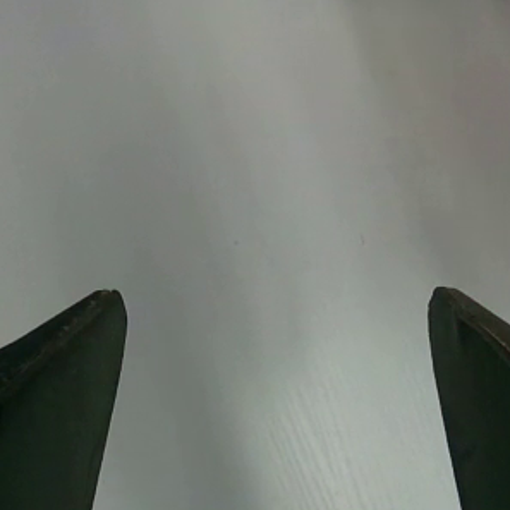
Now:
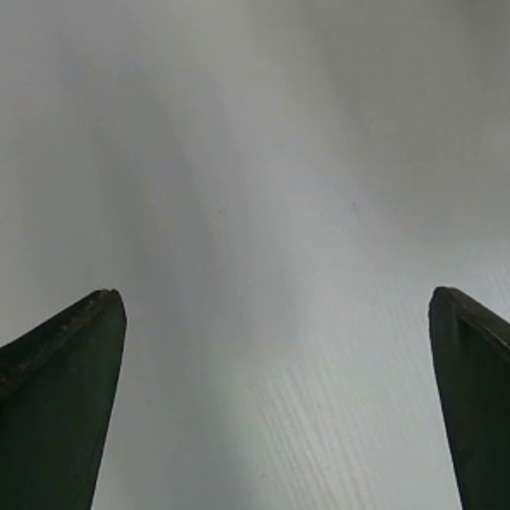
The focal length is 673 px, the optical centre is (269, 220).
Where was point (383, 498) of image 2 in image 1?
out of view
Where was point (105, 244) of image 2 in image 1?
[125, 272]
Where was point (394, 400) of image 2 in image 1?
[400, 426]
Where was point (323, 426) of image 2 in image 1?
[332, 450]
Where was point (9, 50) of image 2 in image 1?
[38, 90]
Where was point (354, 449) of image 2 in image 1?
[362, 472]
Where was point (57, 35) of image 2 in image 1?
[83, 76]
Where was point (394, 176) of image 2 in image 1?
[400, 209]
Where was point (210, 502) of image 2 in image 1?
out of view
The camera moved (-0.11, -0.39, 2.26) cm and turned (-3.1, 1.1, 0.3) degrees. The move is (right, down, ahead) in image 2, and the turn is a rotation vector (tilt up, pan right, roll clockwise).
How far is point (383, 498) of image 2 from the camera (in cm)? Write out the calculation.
Match in image 1: out of view, so can't triangulate
Depth by eye ≈ 42.0 cm
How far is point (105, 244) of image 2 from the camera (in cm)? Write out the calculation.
Match in image 1: (125, 272)
Lens distortion: small
Without the rotation = (125, 272) rotated by (3.1, -1.1, -0.3) degrees = (112, 236)
Disparity in y = 236 - 244 = -8 px, too small to triangulate
Depth by eye ≈ 42.5 cm
